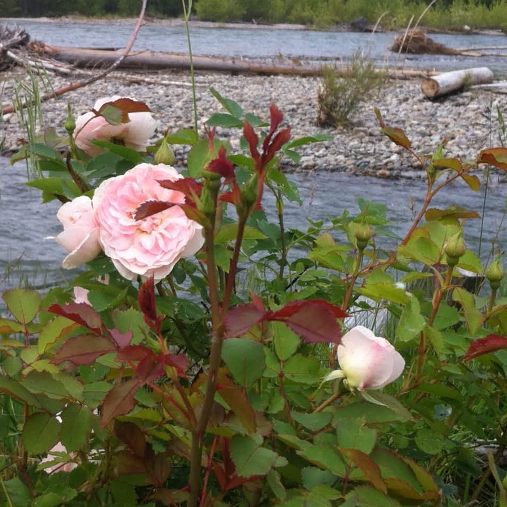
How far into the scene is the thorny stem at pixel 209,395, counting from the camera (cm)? 70.7
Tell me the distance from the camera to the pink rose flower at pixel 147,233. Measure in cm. 82.4
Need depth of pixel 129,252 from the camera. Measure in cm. 82.2
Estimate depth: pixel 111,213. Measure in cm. 83.6
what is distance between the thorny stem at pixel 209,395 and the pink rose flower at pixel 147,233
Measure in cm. 17.8
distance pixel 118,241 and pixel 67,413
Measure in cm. 14.8
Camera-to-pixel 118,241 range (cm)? 82.6
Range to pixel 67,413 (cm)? 79.6
